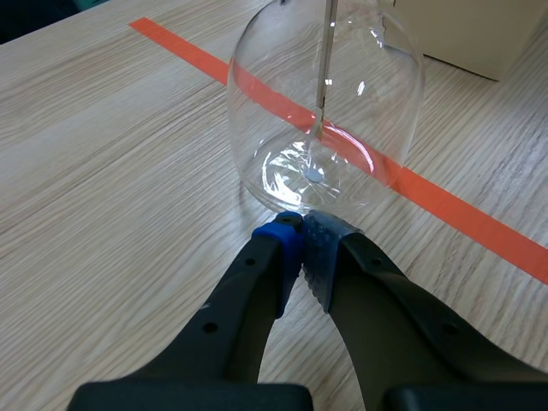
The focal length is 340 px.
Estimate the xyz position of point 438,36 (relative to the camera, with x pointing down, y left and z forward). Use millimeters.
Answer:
(-135, -123, 254)

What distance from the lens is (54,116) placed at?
9.76 inches

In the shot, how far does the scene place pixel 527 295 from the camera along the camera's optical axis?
0.16 metres

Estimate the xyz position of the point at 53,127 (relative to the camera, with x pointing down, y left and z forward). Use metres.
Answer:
(-0.062, 0.161, 0.240)

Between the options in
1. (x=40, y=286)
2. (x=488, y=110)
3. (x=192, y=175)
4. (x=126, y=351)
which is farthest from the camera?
(x=488, y=110)

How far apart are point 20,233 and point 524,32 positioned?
1.105 ft

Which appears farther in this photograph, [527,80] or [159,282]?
[527,80]

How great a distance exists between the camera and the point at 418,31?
26.1 centimetres

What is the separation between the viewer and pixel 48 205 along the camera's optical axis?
20.1 centimetres

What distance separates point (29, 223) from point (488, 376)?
22.7 cm

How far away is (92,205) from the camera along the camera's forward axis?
0.20 m

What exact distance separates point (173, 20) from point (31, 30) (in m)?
0.16

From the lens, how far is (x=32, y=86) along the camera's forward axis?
10.63 inches

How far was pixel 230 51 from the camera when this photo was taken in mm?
284

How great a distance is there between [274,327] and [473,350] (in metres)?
0.10

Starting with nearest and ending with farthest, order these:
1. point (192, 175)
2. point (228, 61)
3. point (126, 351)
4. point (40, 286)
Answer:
point (126, 351) < point (40, 286) < point (192, 175) < point (228, 61)

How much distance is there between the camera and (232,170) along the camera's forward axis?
209 mm

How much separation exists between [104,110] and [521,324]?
0.945ft

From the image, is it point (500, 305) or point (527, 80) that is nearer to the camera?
point (500, 305)

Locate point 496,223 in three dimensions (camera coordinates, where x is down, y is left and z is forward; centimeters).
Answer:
(0.6, -11.8, 17.9)

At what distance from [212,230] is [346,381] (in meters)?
0.10

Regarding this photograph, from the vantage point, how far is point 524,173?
198mm

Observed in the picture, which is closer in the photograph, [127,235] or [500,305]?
[500,305]
